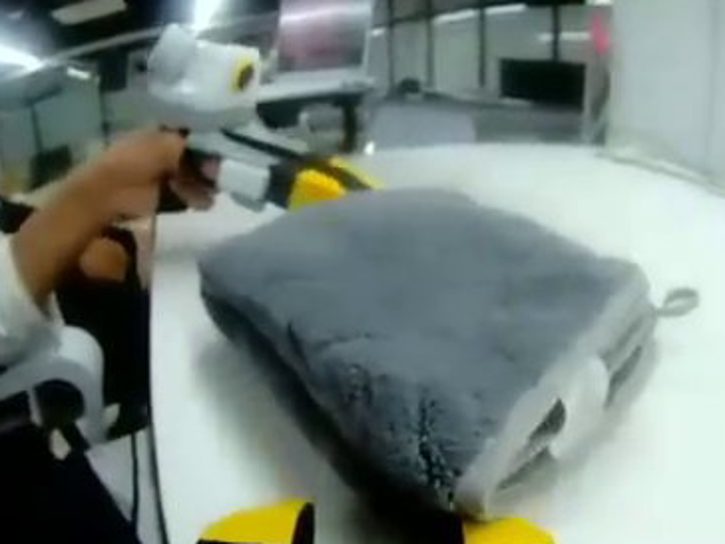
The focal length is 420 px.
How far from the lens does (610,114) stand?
2.290 m

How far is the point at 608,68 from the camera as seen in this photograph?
218.7cm

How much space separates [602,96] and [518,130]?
71.9 cm

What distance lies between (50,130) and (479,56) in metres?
4.242

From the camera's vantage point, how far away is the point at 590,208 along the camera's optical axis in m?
0.444

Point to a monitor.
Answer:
(319, 26)

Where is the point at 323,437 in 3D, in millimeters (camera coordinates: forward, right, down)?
(162, -16, 67)

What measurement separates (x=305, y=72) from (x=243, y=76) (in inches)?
23.29

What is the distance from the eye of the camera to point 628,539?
0.341 feet

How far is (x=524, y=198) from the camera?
0.471 meters

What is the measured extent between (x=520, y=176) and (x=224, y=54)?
45.5 cm

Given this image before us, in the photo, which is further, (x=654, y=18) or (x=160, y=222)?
(x=654, y=18)

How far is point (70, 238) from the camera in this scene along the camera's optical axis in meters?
0.278

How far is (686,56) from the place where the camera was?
5.609 ft

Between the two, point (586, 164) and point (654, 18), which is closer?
point (586, 164)

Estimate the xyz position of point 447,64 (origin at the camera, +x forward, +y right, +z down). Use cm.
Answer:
(426.5, 92.6, -232.5)

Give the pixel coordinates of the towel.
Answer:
(419, 315)

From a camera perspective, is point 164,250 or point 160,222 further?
point 160,222

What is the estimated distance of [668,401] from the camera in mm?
162
